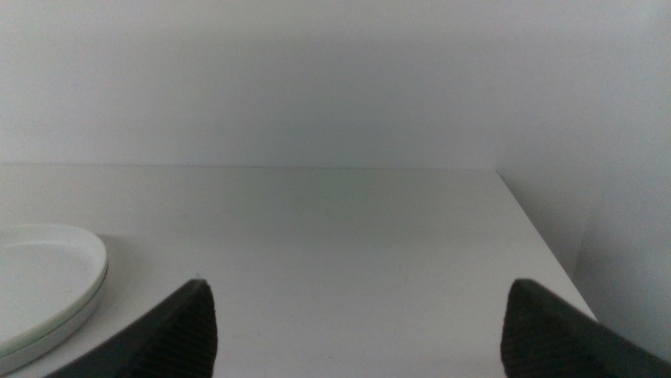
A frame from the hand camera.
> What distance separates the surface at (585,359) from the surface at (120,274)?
0.412 m
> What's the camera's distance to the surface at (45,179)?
0.610 m
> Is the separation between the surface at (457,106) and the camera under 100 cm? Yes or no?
Yes
